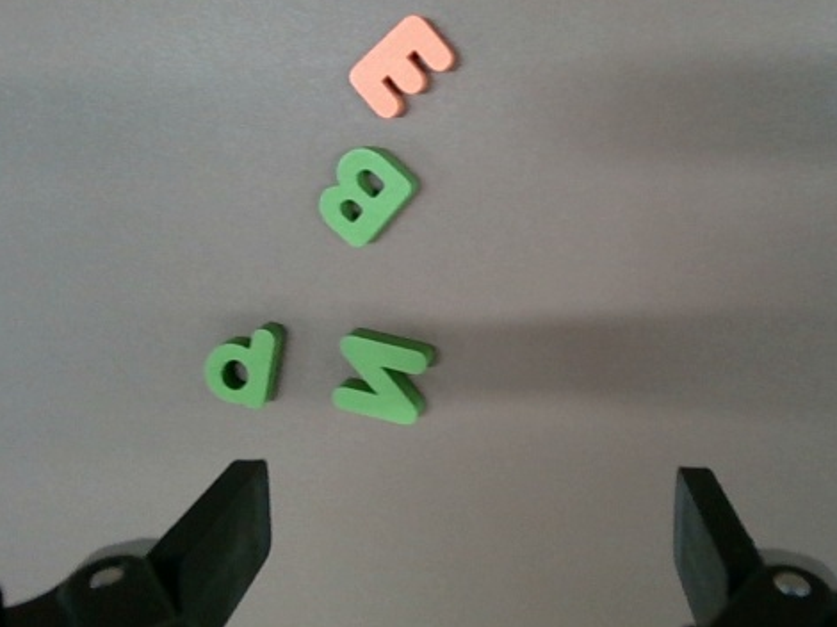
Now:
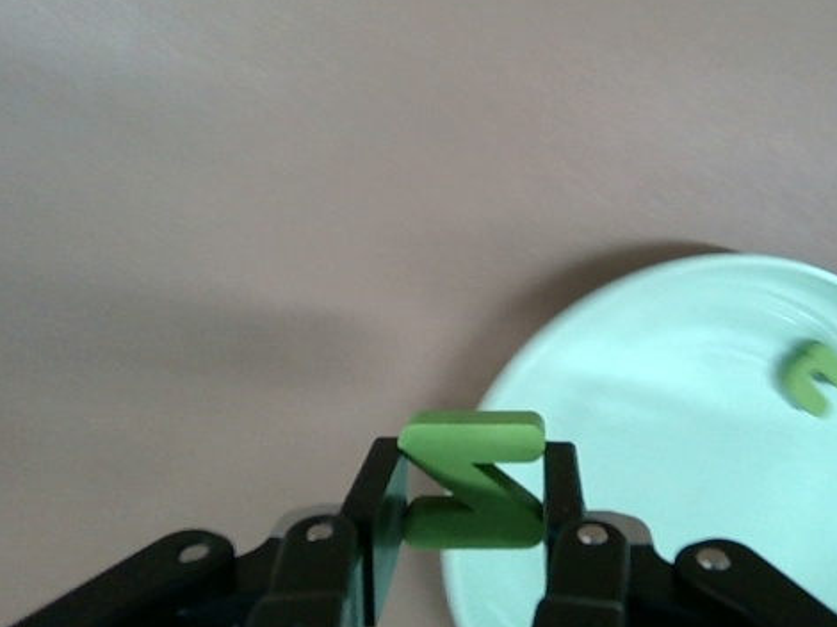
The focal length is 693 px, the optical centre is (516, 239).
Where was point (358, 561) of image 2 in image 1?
on the gripper
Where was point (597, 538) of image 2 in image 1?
on the gripper
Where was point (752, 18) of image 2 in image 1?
out of view
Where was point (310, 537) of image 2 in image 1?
on the gripper
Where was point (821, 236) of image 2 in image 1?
out of view
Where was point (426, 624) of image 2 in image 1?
out of view
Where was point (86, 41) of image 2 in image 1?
out of view
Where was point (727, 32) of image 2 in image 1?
out of view
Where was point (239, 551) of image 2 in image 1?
on the gripper
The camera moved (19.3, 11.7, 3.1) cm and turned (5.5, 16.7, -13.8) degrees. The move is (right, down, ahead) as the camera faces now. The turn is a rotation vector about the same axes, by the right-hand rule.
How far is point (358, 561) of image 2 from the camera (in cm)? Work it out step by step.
Match in image 1: it moves with the camera, so can't triangulate
Depth by eye ≈ 11.7 cm
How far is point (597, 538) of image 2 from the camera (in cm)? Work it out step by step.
Match in image 1: it moves with the camera, so can't triangulate
Depth by eye ≈ 11.6 cm
